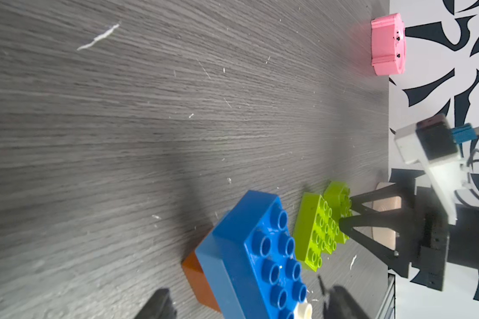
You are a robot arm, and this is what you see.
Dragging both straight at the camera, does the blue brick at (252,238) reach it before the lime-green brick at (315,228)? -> Yes.
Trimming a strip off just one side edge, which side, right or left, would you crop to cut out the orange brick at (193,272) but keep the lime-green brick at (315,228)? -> Left.
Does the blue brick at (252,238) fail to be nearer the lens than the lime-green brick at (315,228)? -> No.
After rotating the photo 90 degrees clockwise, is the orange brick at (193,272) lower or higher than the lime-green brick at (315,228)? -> Higher.
